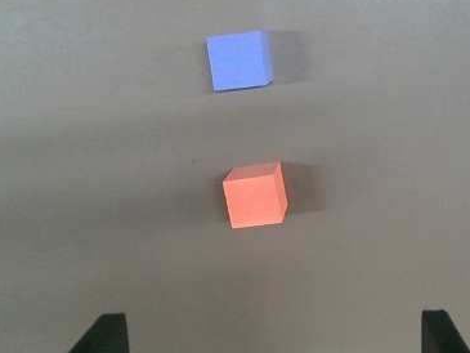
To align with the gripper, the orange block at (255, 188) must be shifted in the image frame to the right.
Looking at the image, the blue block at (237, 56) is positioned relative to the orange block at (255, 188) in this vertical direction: up.
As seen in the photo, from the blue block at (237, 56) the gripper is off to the right.
